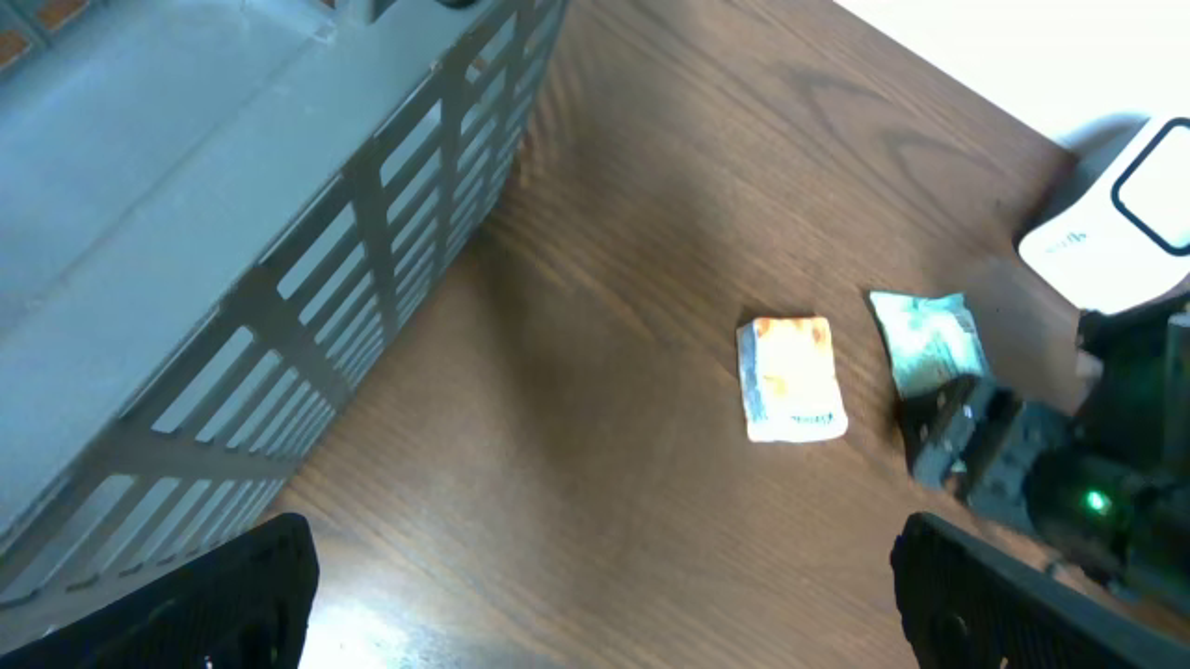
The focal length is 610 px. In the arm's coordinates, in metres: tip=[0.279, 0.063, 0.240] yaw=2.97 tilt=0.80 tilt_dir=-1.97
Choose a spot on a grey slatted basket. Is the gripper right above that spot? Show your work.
Grey slatted basket: at (168, 417)
Spot straight below the gripper: (487, 537)
Gap right in the image ~ -0.084 m
Gap up in the image ~ 0.025 m
Image right, in the arm's axes = (cos(yaw), sin(yaw)) = (cos(2.97), sin(2.97)) = (-0.985, 0.171)
Image up, in the arm's axes = (-sin(yaw), cos(yaw)) = (-0.171, -0.985)
Move = gap right * image right + gap up * image up = -0.084 * (-0.985, 0.171) + 0.025 * (-0.171, -0.985) = (0.078, -0.039) m
New position = tip + move = (0.279, 0.063) + (0.078, -0.039) = (0.357, 0.024) m
Distance to move = sqrt(0.078**2 + (-0.039)**2) = 0.087 m
Lined up (within 0.02 m)? 0.087 >= 0.02, so no
